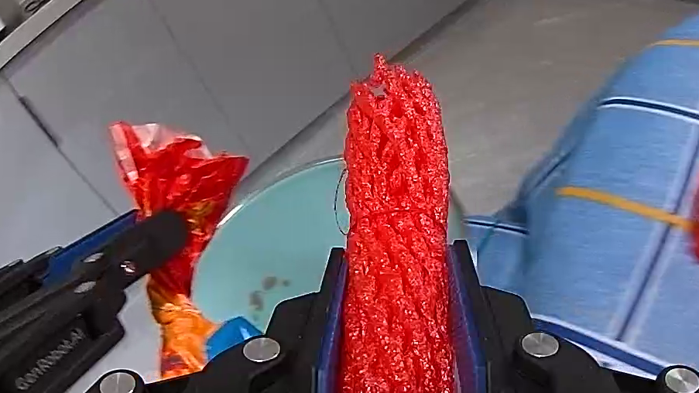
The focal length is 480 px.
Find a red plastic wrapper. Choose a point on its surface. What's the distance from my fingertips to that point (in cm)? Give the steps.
Where the fingertips would meet: pixel (397, 271), depth ≈ 12.9 cm
Red plastic wrapper: pixel (396, 363), depth ≈ 9.5 cm
Forward = object depth - fingertip depth = 9.5 - 12.9 = -3.4 cm
Right of the fingertips ≈ 0.0 cm
Down from the fingertips ≈ 1.1 cm
Distance = √(forward² + right² + down²) = √((-3.4)² + 0.0² + 1.1²) = 3.6 cm
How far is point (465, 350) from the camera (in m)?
0.084
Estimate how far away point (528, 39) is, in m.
1.491
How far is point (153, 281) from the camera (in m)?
0.174
